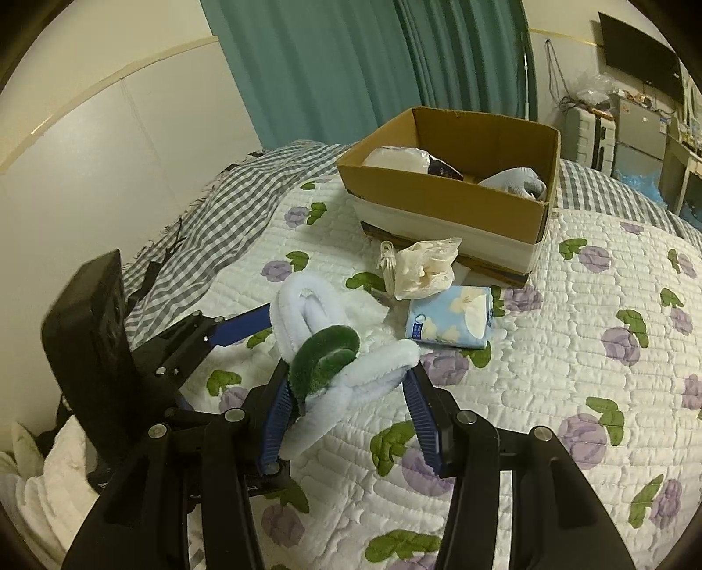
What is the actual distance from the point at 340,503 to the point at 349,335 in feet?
0.473

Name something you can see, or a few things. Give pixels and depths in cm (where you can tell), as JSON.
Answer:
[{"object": "blue flowered tissue pack", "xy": [447, 317], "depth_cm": 21.8}, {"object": "cardboard box", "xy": [443, 197], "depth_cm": 21.6}, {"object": "crumpled cream bag", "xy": [425, 267], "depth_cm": 20.9}, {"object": "coiled white cable", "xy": [386, 262]}, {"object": "flowered quilt", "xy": [570, 350], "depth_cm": 17.1}, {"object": "checked blanket", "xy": [219, 228], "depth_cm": 40.4}]

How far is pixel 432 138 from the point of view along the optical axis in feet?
1.133

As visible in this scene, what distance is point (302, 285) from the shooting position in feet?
0.449

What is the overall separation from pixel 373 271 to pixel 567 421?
258mm

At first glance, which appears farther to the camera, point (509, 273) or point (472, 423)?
point (509, 273)

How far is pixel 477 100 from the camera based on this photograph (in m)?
1.471

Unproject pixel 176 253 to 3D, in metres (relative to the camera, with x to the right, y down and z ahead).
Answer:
(-0.301, -0.071, 0.395)

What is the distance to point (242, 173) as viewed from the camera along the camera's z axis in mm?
463

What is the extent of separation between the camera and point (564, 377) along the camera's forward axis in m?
0.158

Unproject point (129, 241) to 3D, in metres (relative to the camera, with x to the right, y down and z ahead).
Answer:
(-0.551, -0.133, 0.501)

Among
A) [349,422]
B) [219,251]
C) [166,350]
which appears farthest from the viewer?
[219,251]

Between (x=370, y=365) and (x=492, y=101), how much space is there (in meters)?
2.197

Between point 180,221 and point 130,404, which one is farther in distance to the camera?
point 180,221

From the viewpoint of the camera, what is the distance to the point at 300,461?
7.95 inches

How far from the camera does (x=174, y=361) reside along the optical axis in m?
0.143

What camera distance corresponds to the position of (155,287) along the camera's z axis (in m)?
0.348

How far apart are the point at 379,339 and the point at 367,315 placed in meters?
0.036
